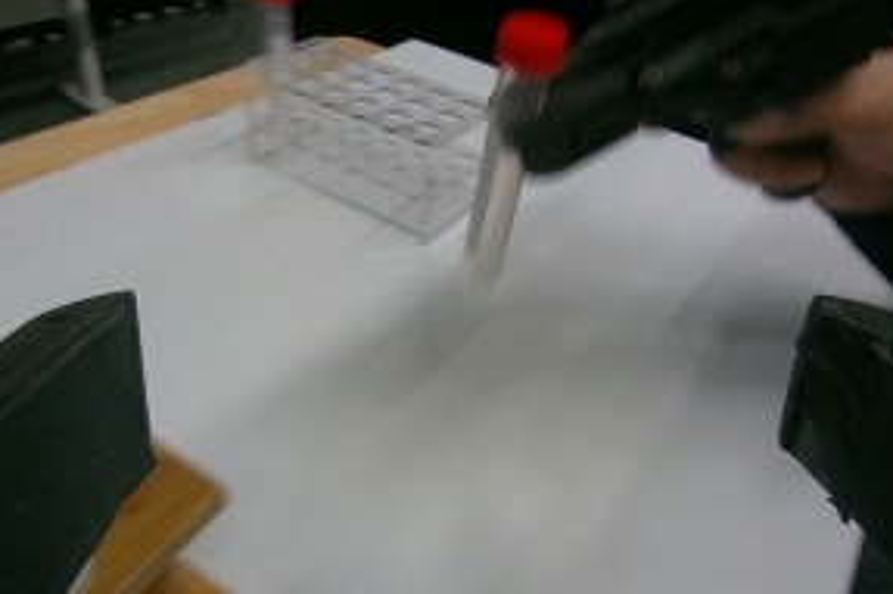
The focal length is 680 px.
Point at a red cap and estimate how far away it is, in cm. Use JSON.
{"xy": [536, 32], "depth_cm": 21.0}
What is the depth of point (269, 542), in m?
0.267
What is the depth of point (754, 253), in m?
0.459
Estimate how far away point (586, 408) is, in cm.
33.7
